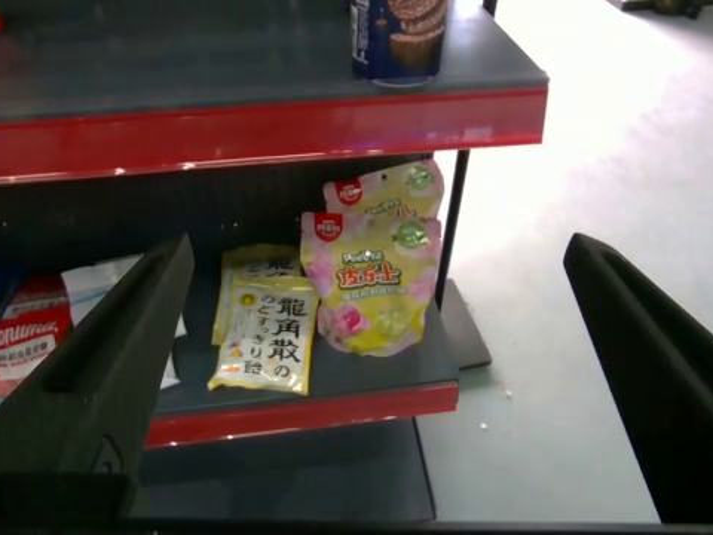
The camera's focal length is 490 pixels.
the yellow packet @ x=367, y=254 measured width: 16 cm.
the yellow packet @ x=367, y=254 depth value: 61 cm.
